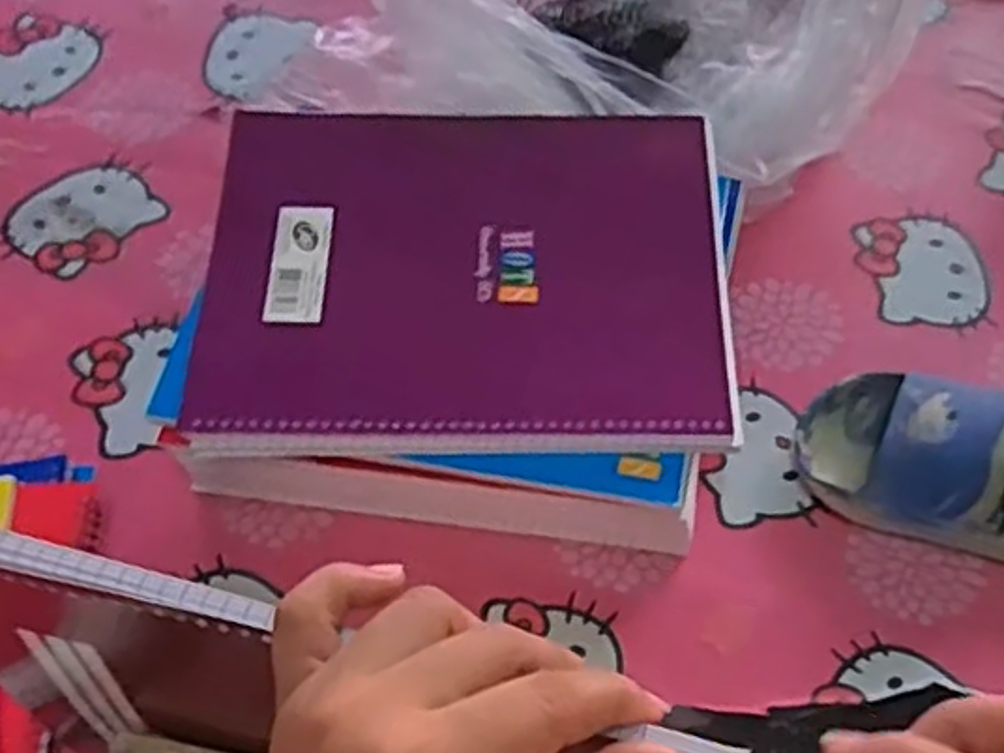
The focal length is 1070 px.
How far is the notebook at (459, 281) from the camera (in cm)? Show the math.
Edges: (202, 292), (727, 288)
Actual span ≈ 25.6 cm
Span in the image = √((727 − 202)² + (292 − 288)²) = 525 px
Distance from the camera = focal length × actual span ÷ span in the image = 1070 × 25.6 ÷ 525 = 52.2 cm
